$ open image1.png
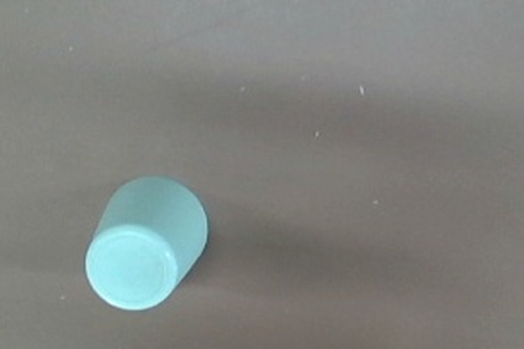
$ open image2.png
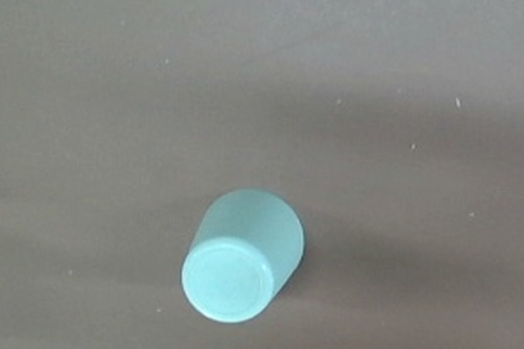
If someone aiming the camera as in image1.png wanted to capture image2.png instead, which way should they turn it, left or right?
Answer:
left
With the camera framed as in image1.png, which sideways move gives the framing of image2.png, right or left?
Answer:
left
